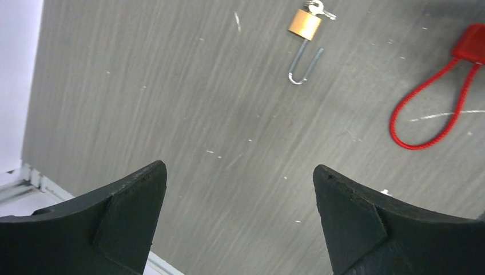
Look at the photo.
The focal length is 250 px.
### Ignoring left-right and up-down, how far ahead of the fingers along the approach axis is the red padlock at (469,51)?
The along-axis distance from the fingertips to the red padlock at (469,51) works out to 0.14 meters.

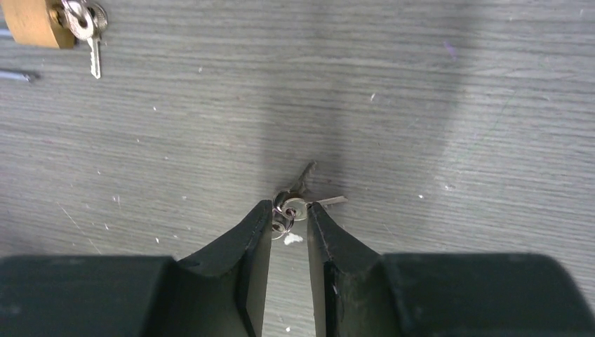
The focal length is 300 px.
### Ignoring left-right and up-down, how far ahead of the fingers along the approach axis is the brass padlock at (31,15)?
The along-axis distance from the fingertips to the brass padlock at (31,15) works out to 0.06 meters.

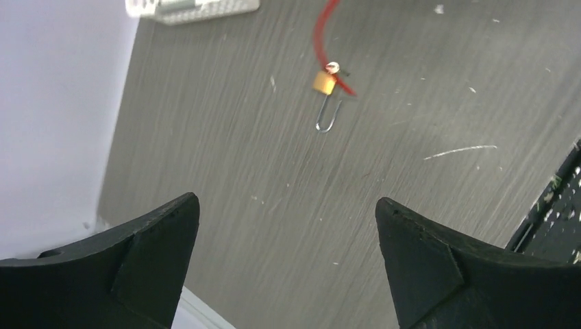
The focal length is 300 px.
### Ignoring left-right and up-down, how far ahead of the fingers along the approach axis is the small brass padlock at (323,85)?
The along-axis distance from the fingertips to the small brass padlock at (323,85) works out to 0.27 meters.

